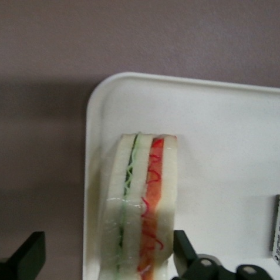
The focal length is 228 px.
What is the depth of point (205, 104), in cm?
19.4
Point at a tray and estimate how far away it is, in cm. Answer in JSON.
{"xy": [227, 146], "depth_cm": 20.5}
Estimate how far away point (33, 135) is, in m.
0.198
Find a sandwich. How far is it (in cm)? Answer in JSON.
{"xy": [140, 205], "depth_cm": 14.0}
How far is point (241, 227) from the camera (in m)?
0.230
